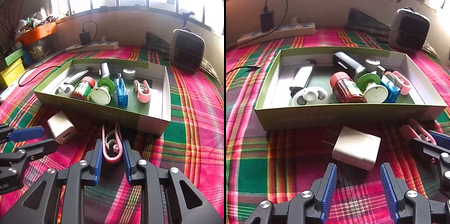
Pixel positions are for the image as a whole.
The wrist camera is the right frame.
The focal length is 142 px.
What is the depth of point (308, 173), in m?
0.12
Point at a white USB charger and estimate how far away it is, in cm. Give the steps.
Pixel: (356, 151)
Edge pixels: (336, 142), (377, 155)
Span in the image = sqrt((377 - 336)**2 + (155 - 142)**2) = 43 px
Real span ~ 4.0 cm
Depth = focal length * real span / span in the image = 142 * 4.0 / 43 = 13.2 cm
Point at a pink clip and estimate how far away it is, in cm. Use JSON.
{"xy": [413, 130], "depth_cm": 15.6}
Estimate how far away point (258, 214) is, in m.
0.05
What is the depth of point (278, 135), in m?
0.14
